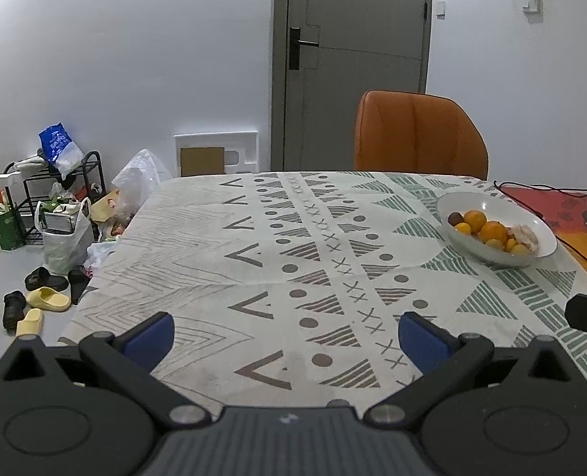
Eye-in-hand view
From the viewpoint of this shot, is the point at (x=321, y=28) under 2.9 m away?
Yes
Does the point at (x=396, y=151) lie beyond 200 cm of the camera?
No
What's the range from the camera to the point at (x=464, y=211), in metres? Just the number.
0.514
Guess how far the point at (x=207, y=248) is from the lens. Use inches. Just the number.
16.4
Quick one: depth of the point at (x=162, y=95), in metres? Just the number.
1.612
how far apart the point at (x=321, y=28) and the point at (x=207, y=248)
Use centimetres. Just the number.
160.7
